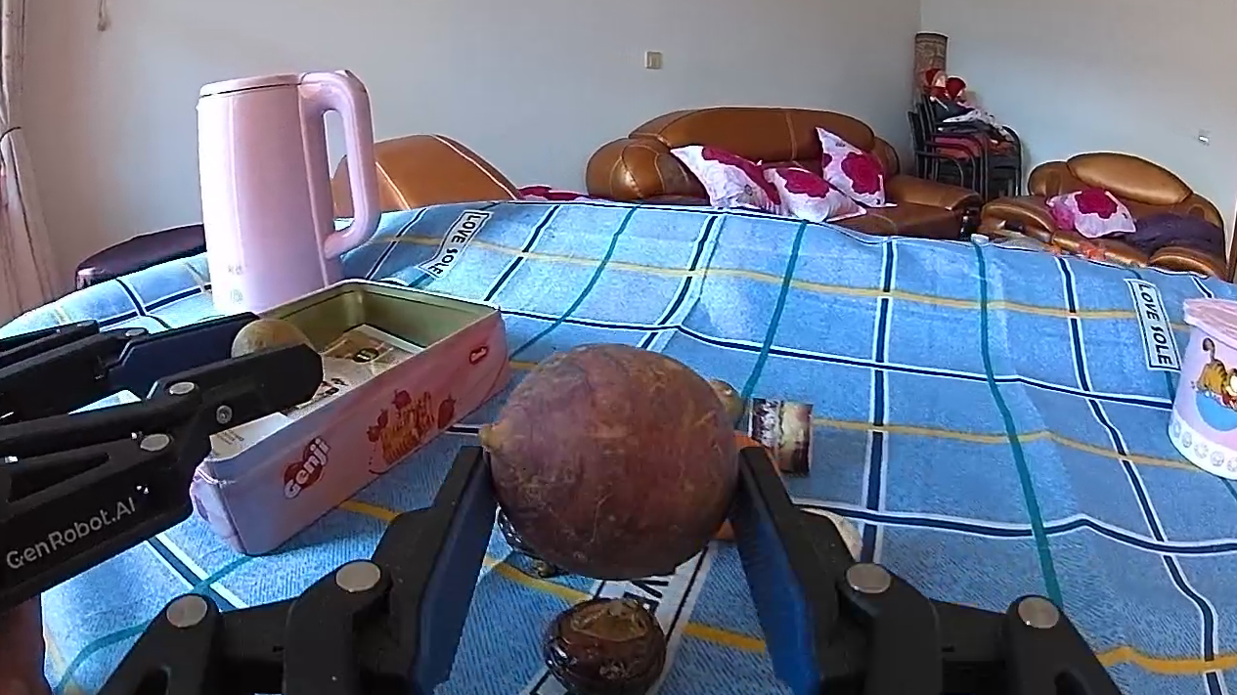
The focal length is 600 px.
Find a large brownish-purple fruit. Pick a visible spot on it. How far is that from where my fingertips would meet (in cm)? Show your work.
Where the fingertips would meet: pixel (612, 469), depth ≈ 12.9 cm
Large brownish-purple fruit: pixel (613, 450), depth ≈ 9.6 cm
Forward = object depth − fingertip depth = 9.6 − 12.9 = -3.3 cm
Right of the fingertips ≈ 0.0 cm
Down from the fingertips ≈ -1.3 cm
Total distance = √(forward² + right² + down²) = √((-3.3)² + 0.0² + (-1.3)²) = 3.5 cm
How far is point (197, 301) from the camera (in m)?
0.50
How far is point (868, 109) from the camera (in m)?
3.64
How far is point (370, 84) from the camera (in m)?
2.16
